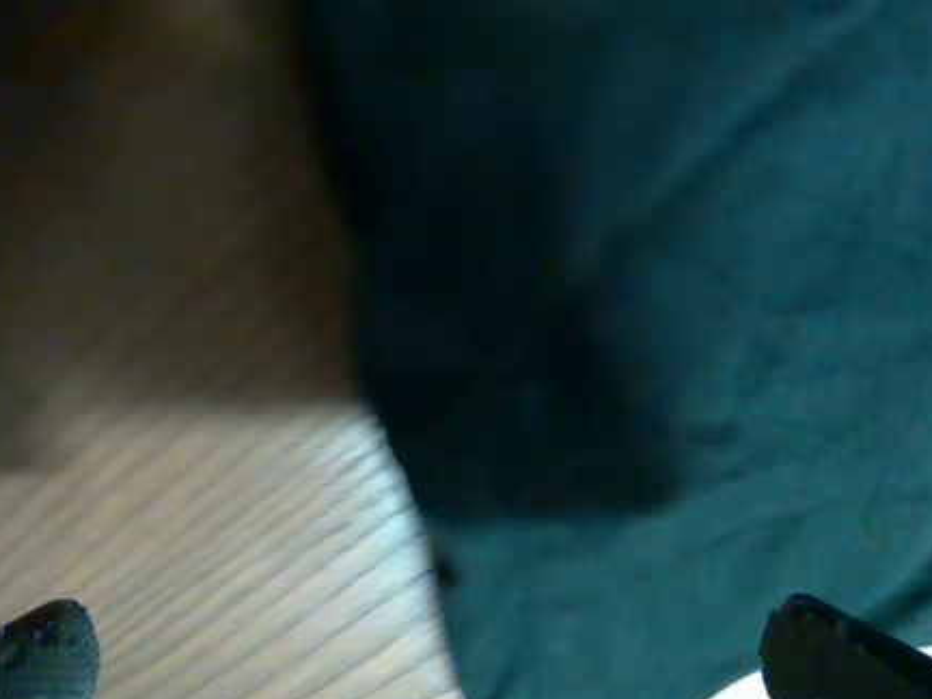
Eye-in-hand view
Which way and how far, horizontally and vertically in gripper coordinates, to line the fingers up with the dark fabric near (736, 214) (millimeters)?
Right by 47mm, up by 49mm
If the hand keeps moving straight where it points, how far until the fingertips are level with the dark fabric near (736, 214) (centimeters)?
3.8cm
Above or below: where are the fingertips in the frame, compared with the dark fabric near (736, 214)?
Below
